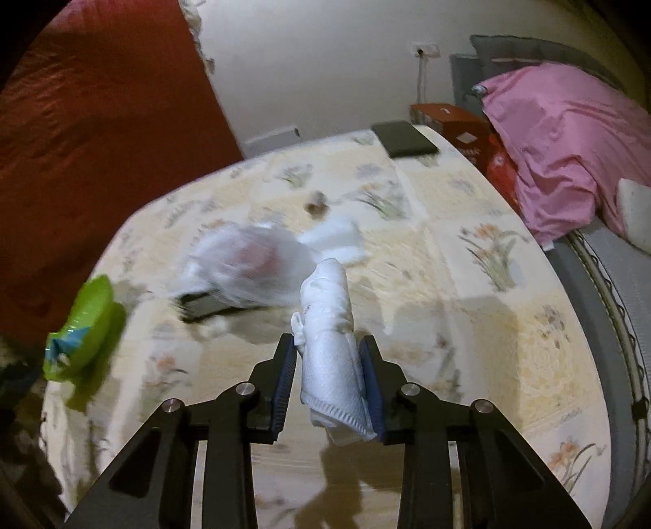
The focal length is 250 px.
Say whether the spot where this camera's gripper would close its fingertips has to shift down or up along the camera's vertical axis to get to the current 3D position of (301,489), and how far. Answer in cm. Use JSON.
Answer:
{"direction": "down", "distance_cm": 9.5}

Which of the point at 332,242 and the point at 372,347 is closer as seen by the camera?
the point at 372,347

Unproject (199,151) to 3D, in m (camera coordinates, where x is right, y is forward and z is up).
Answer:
(-0.697, 1.135, 0.686)

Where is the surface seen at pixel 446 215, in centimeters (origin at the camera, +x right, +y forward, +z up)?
(12.2, 22.8, 6.1)

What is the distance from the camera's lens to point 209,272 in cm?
18.7

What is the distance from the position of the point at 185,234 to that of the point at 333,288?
1.014 ft

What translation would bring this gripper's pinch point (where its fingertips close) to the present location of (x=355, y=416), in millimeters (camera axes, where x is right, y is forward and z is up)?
(10, -49, -14)

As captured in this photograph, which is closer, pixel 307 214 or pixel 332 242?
pixel 332 242

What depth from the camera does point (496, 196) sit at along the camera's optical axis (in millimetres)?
229

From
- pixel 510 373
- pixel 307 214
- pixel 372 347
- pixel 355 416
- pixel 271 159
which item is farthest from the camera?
pixel 271 159

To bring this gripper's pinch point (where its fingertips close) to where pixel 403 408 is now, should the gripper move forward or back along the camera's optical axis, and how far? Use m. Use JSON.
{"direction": "back", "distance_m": 0.060}

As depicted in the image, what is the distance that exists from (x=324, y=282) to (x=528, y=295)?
0.539ft

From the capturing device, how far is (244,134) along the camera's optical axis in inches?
60.84

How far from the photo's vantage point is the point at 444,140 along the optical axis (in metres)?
0.344

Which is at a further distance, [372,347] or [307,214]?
[307,214]

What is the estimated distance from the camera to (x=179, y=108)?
936mm

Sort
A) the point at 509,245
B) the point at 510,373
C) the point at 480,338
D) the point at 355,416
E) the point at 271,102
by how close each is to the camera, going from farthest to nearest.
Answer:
the point at 271,102
the point at 509,245
the point at 480,338
the point at 510,373
the point at 355,416

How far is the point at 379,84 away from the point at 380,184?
1465 millimetres

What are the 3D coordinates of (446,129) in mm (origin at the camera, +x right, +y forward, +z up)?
(563, 929, 686)

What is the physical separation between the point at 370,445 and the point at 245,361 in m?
0.113

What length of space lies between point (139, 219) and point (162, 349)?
0.445 metres

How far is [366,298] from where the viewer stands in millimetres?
192

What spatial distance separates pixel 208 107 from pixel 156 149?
628mm

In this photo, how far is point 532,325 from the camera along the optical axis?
0.136 meters

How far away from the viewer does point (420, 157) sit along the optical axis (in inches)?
12.32

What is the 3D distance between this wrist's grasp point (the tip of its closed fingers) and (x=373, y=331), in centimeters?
5.5

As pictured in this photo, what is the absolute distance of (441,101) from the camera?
1.221m
